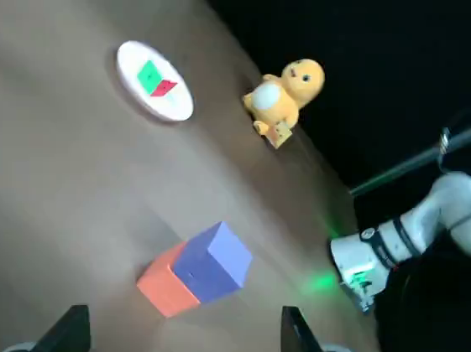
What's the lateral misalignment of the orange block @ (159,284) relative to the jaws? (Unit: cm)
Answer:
5.0 centimeters left
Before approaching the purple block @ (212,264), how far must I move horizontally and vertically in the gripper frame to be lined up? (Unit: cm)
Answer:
1.3 centimeters right / 3.6 centimeters down
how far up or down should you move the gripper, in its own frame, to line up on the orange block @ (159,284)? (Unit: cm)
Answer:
7.3 centimeters down
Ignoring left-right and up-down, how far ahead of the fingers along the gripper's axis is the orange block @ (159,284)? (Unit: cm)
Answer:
roughly 22.7 centimeters
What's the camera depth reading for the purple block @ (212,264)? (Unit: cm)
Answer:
roughly 34.7 centimeters
